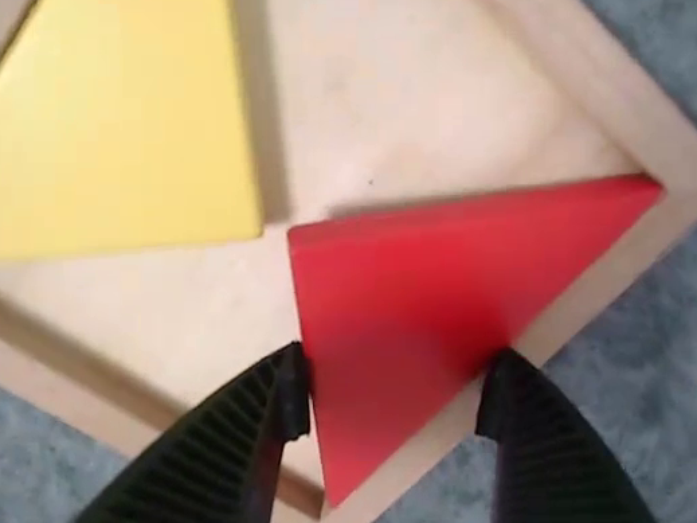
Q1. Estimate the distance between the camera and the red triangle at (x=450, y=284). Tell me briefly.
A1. Approximately 4.4 inches.

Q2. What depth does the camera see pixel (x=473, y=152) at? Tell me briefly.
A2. That's 4.2 inches.

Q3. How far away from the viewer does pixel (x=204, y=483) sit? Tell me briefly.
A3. I'd say 3.5 inches.

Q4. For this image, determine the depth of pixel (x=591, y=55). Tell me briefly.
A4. 3.8 inches.

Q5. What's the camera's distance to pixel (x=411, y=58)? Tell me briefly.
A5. That's 4.0 inches.

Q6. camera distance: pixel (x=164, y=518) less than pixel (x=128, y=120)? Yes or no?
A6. yes

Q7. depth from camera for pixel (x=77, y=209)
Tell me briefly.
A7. About 4.3 inches from the camera.

